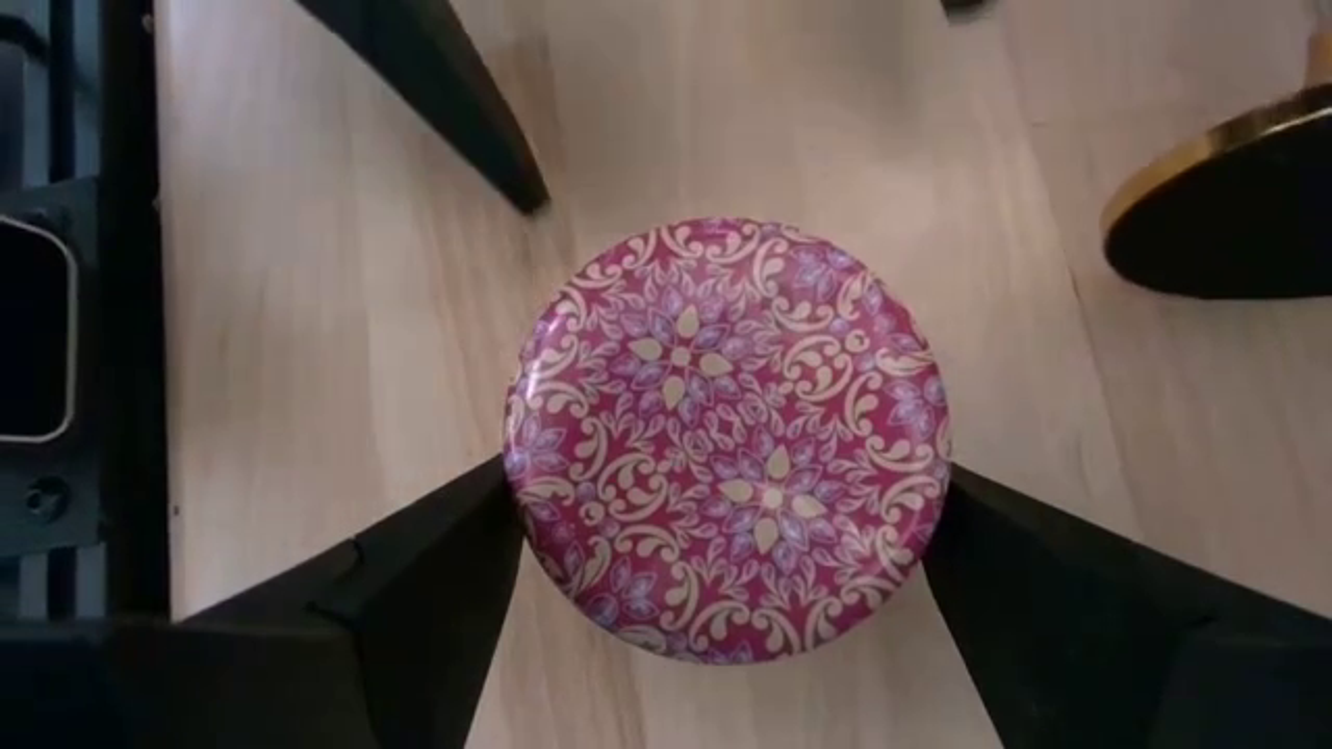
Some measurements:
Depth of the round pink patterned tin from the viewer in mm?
roughly 87 millimeters
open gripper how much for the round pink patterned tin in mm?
roughly 57 millimeters
